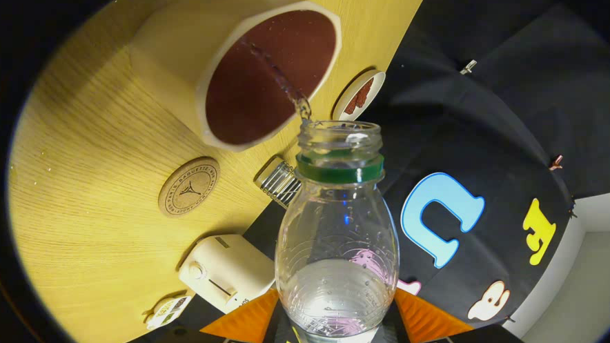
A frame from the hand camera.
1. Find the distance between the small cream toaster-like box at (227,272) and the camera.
Roughly 320 mm from the viewpoint.
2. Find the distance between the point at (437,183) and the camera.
Roughly 674 mm from the viewpoint.
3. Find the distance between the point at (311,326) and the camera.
Roughly 89 mm from the viewpoint.
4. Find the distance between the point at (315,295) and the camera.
Roughly 87 mm from the viewpoint.
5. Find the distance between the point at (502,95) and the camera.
Roughly 647 mm from the viewpoint.
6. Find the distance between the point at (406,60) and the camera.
Roughly 772 mm from the viewpoint.
